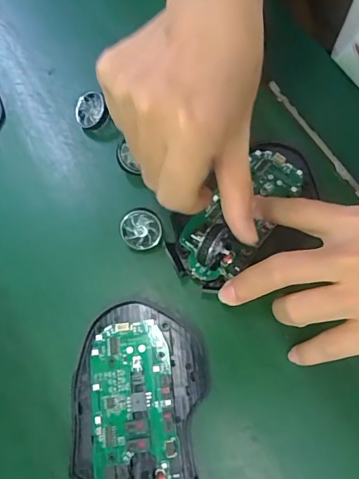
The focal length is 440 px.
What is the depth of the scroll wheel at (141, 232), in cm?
27.4
